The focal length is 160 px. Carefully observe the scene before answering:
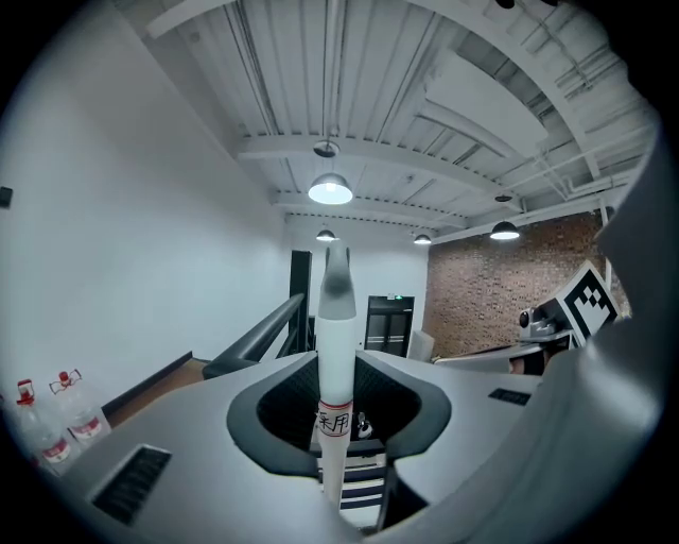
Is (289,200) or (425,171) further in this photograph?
(289,200)

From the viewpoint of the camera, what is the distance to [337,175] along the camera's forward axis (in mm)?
1561

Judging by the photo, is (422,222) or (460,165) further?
(422,222)

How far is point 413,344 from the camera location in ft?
20.812

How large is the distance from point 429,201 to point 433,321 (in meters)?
4.702

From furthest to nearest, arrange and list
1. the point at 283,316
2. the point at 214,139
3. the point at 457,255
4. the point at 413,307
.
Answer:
the point at 413,307, the point at 457,255, the point at 214,139, the point at 283,316

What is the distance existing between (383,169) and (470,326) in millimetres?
5063

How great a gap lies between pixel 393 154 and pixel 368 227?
391.3 cm

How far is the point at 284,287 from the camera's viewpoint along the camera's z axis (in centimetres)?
547.2

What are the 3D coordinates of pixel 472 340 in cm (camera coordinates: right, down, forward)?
(409.5, 217.1, 376.0)

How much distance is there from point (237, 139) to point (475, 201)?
5158mm

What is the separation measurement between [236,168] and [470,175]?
3892 millimetres

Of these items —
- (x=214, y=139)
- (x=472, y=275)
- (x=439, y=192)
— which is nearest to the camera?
(x=214, y=139)

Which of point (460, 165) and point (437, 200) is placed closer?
point (460, 165)

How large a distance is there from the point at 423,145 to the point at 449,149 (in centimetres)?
42.0

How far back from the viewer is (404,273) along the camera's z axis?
618.5 cm

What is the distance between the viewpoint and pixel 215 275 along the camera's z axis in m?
1.852

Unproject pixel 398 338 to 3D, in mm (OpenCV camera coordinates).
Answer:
(2657, 3030, 6411)

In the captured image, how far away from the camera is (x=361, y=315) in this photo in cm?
594.6

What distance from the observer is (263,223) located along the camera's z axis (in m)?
3.326

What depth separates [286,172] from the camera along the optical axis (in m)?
2.873

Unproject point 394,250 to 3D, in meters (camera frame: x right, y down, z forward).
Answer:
(2.233, -0.738, 6.076)

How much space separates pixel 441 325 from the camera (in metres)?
5.282
